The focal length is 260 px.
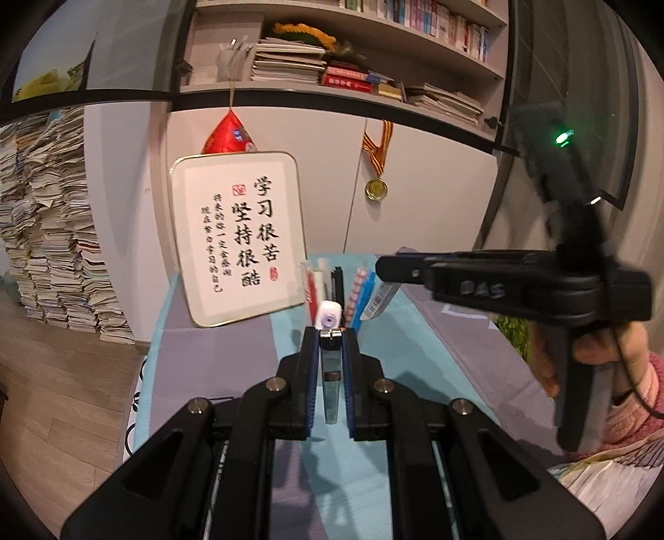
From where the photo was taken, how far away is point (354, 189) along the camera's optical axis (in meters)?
0.686

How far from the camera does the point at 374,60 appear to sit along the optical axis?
26.43 inches

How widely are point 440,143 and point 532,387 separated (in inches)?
26.90

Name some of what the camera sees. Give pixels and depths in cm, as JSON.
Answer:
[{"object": "white correction tape", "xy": [329, 315], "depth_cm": 26.1}, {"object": "medal", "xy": [377, 189], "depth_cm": 68.2}, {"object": "framed calligraphy board", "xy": [239, 241], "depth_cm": 34.0}]

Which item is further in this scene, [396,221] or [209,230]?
[396,221]

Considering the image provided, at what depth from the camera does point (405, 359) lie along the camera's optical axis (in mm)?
340

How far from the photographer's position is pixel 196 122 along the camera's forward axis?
48.1cm

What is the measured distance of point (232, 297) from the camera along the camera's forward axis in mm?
344

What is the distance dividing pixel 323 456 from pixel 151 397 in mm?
209

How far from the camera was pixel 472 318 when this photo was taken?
43.4cm

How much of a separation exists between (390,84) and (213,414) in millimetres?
966

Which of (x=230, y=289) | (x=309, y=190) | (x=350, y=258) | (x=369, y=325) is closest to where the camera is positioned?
(x=230, y=289)

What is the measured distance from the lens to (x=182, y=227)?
29.4 centimetres

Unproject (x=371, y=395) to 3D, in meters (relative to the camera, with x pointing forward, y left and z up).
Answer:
(0.077, -0.013, -0.042)

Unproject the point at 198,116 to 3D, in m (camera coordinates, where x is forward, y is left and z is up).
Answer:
(0.474, 0.330, 0.377)

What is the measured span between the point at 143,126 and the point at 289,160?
0.409m

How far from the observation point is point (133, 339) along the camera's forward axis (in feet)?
2.576

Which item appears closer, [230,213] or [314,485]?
[314,485]
